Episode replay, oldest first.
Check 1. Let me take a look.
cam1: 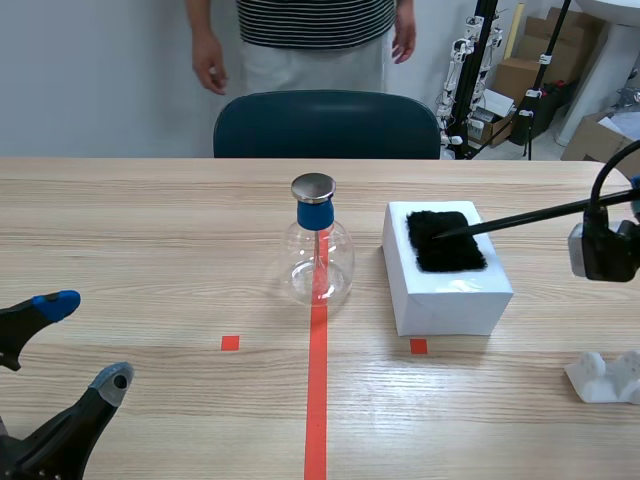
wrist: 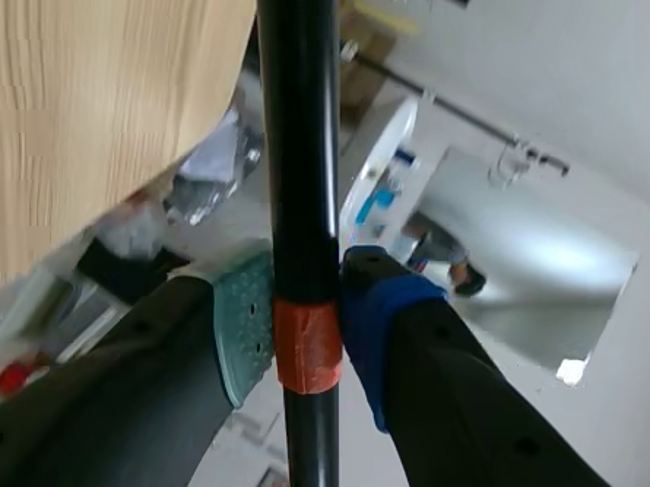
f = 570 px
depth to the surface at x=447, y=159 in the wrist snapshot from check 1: 2.3 m
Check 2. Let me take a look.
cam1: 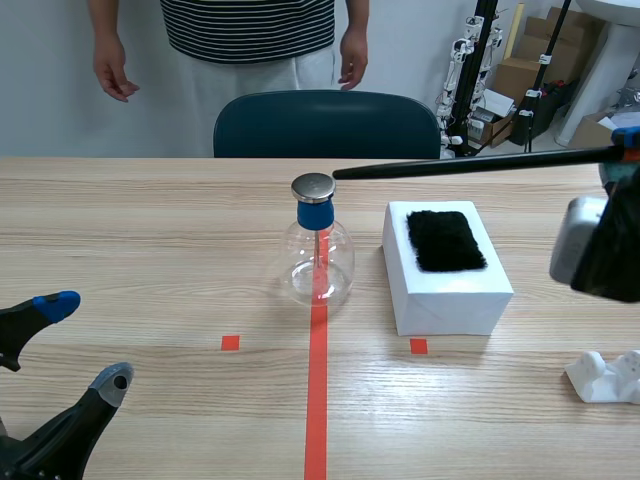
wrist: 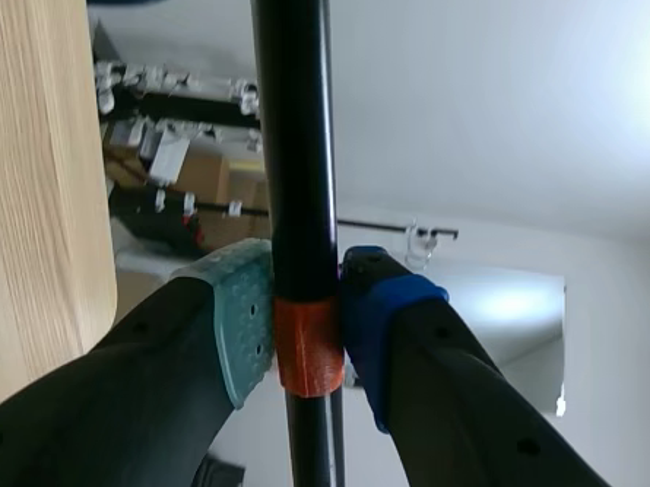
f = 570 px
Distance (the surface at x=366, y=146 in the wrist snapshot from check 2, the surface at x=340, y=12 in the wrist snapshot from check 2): 0.6 m
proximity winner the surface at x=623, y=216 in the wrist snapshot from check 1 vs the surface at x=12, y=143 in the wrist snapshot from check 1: the surface at x=12, y=143 in the wrist snapshot from check 1
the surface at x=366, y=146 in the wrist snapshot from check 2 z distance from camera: 2.1 m
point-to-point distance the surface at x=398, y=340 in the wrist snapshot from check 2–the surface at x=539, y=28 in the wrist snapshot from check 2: 1.6 m
